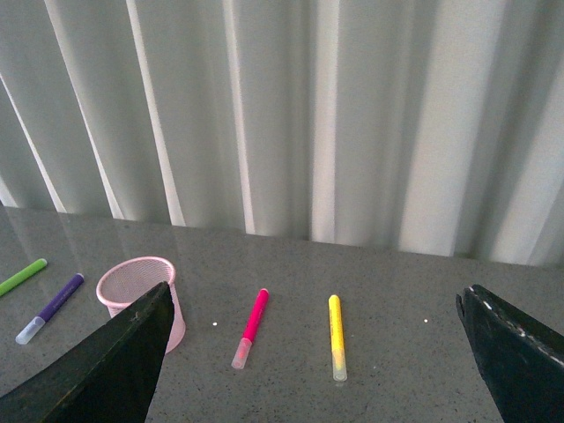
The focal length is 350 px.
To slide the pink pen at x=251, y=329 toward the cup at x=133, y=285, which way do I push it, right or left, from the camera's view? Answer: Left.
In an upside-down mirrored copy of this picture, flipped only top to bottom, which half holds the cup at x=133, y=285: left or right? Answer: Left.
